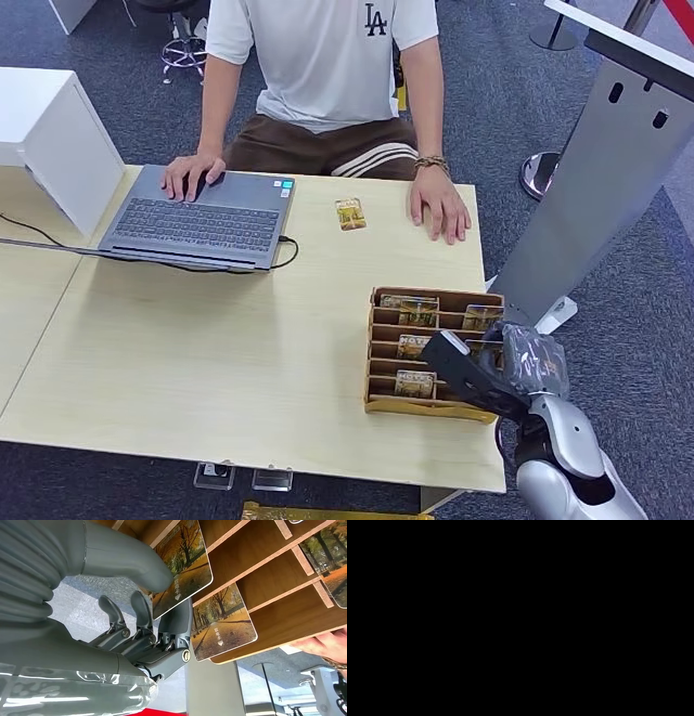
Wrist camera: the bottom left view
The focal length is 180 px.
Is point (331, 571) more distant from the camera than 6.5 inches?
Nope
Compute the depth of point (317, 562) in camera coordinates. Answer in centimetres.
Approx. 9.9 centimetres
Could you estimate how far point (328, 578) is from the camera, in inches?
Approx. 3.8 inches
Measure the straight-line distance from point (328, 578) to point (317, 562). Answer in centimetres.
Approx. 1.1 centimetres
